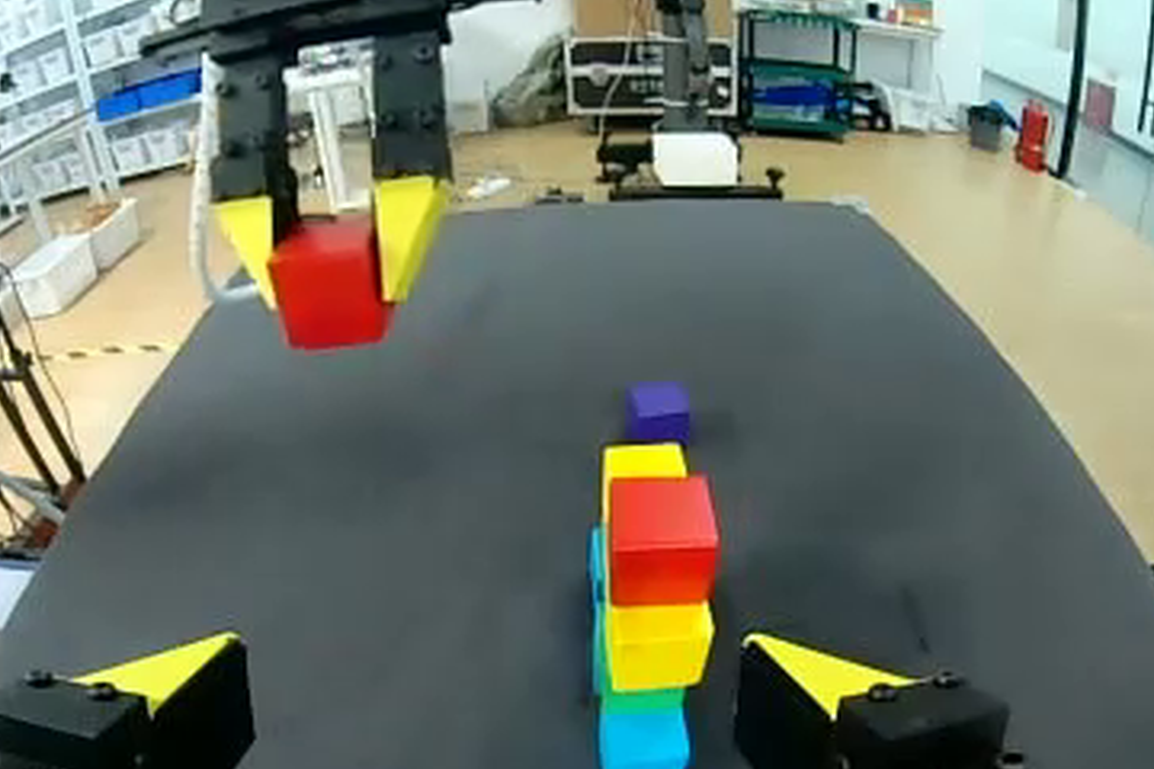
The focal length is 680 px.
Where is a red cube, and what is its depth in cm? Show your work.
Position in the image: (665, 527)
Endpoints: (659, 480), (664, 605)
Size in pixels = √((664 - 659)² + (605 - 480)²) = 125 px
True size ≈ 3.8 cm
Depth = focal length · true size / size in pixels = 680 · 3.8 / 125 = 20.7 cm
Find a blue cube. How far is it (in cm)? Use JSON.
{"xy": [642, 744], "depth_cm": 22.0}
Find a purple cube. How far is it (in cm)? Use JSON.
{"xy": [658, 408], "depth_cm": 37.8}
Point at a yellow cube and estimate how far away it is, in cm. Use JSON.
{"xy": [658, 642], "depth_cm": 19.6}
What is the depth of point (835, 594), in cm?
29.7
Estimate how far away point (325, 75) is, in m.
2.090
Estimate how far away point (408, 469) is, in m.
0.396
